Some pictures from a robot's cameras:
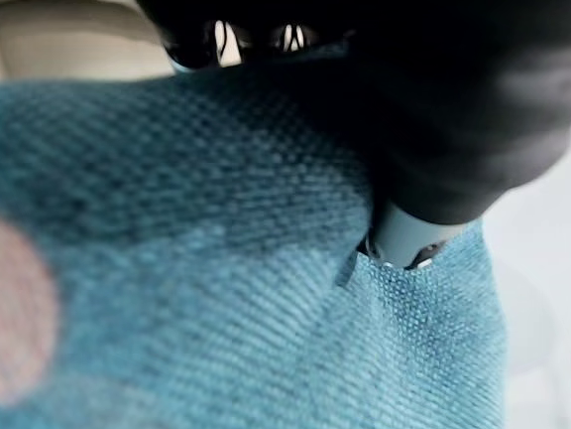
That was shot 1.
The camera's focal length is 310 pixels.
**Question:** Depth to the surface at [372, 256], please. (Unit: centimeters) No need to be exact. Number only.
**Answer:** 10

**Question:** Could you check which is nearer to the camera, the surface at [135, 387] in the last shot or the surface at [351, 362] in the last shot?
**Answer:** surface at [135, 387] in the last shot

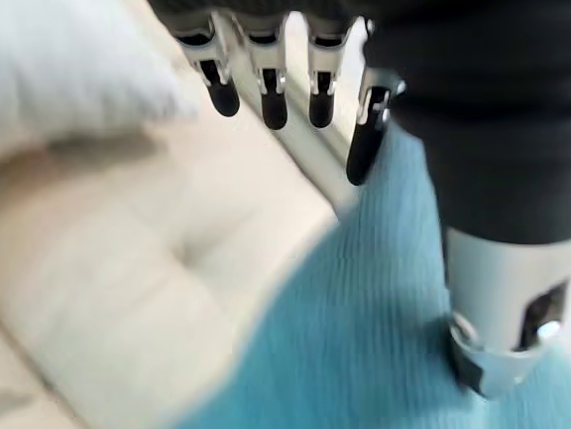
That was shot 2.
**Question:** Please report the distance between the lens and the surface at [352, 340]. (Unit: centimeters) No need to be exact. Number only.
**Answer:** 8

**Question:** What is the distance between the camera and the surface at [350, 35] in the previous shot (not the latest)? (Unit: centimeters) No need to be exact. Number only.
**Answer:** 6

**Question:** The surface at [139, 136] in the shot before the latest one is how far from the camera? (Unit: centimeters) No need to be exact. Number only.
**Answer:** 6

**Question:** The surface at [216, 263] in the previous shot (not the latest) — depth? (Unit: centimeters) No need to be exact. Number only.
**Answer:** 6

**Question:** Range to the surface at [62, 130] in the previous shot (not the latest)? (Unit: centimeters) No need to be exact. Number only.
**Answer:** 6

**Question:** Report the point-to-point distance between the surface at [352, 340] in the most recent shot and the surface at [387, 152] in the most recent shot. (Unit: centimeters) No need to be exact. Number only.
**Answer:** 6

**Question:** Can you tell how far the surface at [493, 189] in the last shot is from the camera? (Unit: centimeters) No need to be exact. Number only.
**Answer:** 5

